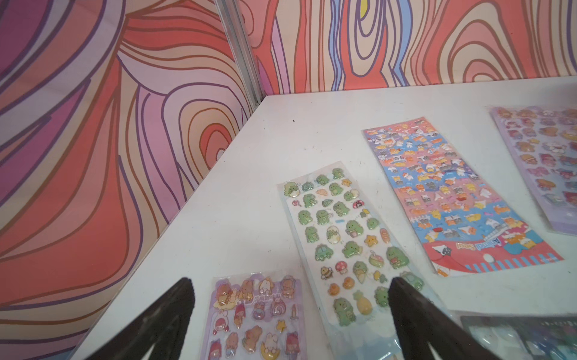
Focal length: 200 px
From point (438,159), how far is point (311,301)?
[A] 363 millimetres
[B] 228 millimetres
[B] 228 millimetres
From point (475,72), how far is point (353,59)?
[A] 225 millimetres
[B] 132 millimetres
[A] 225 millimetres
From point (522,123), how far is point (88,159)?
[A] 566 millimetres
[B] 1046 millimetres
[A] 566 millimetres
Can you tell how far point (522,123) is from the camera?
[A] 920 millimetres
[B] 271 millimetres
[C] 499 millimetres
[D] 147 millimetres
[B] 271 millimetres
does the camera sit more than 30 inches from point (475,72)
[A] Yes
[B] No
[B] No
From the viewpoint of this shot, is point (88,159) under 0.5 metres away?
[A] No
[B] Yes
[B] Yes
